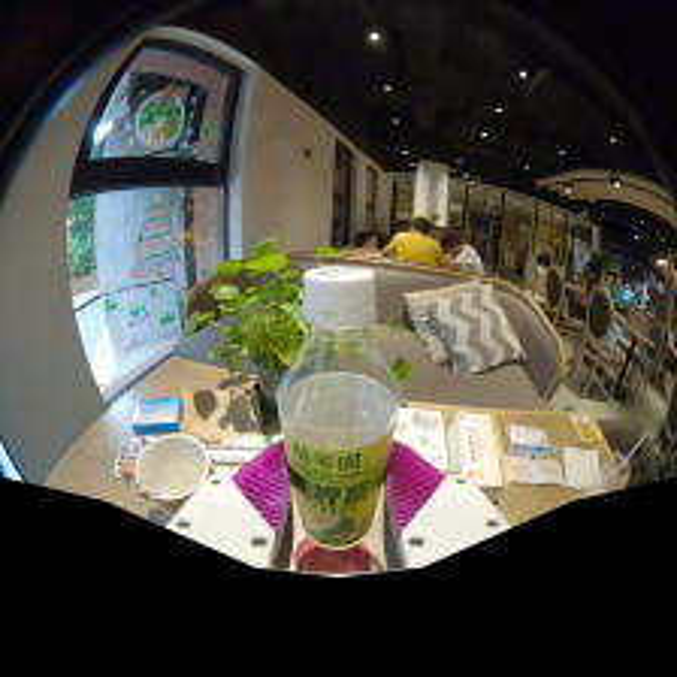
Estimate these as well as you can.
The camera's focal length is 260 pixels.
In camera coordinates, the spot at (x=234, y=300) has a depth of 36cm.
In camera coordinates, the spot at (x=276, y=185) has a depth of 187cm.
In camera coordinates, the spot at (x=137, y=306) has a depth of 100cm.
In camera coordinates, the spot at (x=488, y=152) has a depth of 306cm.
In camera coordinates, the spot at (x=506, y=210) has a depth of 464cm.
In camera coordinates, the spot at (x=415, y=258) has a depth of 204cm.
